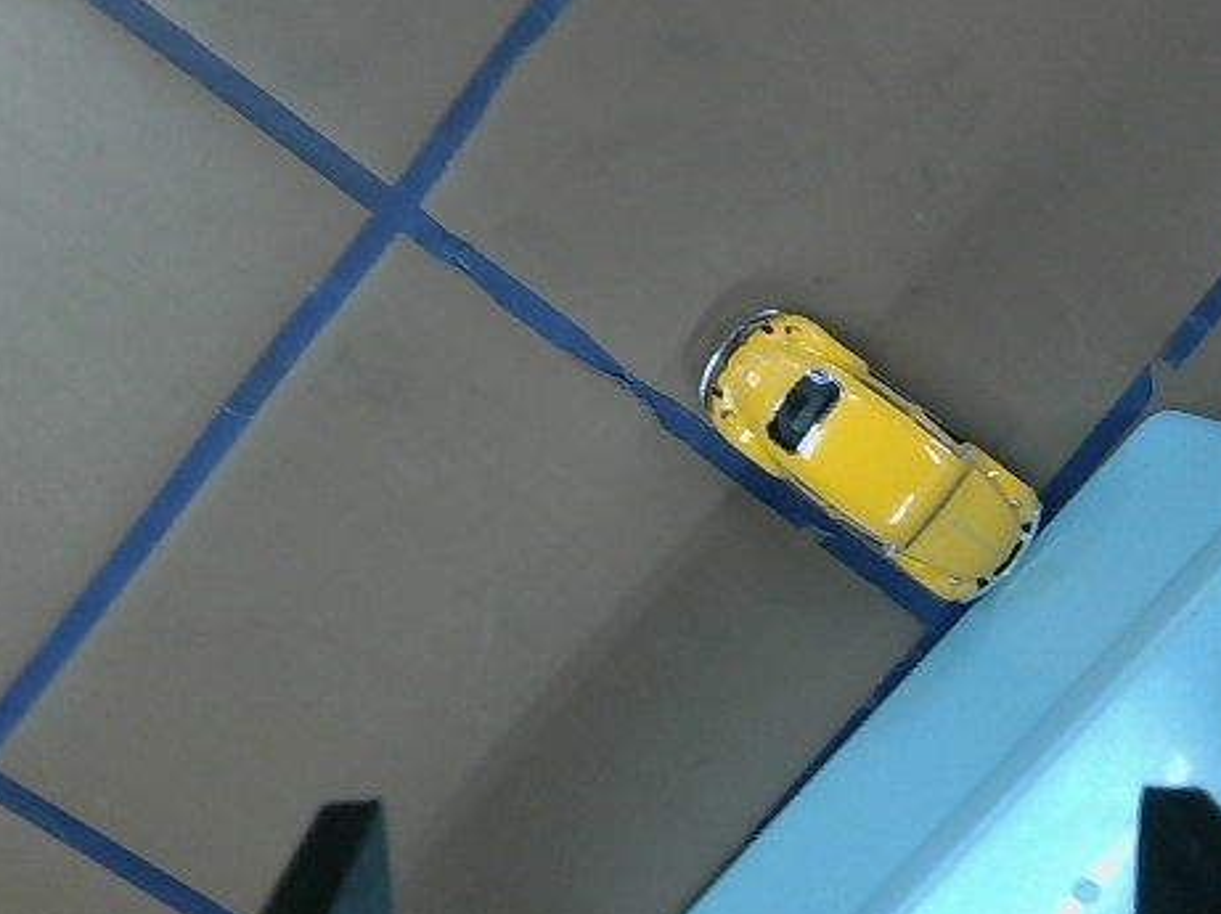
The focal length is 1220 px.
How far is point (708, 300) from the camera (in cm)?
40.7
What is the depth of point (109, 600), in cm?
40.9
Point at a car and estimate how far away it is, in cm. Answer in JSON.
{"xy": [790, 393], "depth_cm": 38.5}
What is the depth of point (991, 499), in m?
0.400
